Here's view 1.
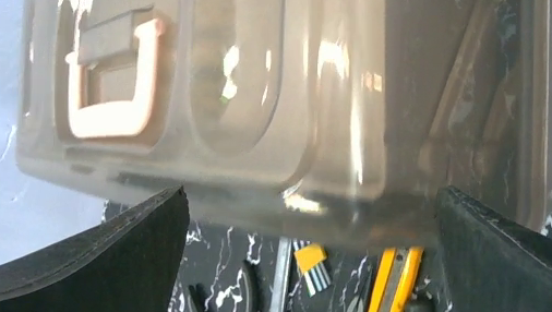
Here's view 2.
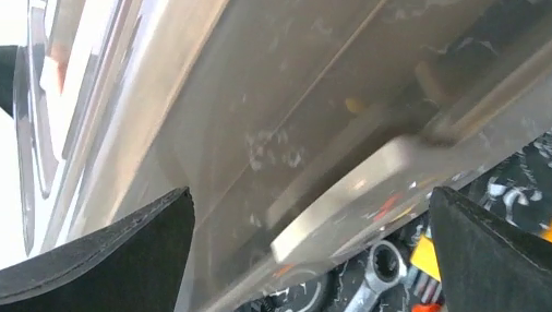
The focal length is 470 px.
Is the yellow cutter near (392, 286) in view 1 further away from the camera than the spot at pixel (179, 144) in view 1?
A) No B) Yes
B) Yes
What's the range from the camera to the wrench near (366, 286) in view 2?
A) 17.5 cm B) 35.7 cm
B) 35.7 cm
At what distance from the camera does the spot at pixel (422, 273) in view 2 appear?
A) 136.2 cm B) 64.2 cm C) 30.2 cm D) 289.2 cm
C) 30.2 cm
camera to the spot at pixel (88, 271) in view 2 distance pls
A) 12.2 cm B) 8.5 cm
B) 8.5 cm
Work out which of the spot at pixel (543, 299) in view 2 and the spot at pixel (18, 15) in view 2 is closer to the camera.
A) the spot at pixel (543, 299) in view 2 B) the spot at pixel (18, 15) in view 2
A) the spot at pixel (543, 299) in view 2
